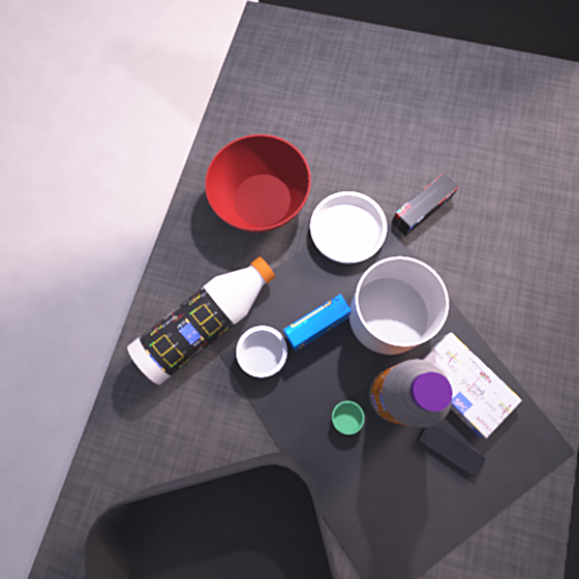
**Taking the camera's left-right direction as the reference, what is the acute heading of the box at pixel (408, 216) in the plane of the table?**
40 degrees.

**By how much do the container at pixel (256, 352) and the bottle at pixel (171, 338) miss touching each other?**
16 millimeters.

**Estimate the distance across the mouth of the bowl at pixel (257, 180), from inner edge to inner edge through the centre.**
118 millimeters.

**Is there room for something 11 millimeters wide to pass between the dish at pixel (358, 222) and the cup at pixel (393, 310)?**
Yes.

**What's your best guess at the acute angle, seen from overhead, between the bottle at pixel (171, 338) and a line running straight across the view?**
40 degrees.

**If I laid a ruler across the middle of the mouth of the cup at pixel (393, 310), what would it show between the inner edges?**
88 millimeters.

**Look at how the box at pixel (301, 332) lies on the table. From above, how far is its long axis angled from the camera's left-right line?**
32 degrees.

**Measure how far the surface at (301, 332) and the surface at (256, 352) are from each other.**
65 millimeters.

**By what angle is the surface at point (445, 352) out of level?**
0 degrees.

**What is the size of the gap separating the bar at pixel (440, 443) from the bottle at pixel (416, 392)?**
13 millimeters.

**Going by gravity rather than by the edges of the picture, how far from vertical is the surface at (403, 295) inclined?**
90 degrees.

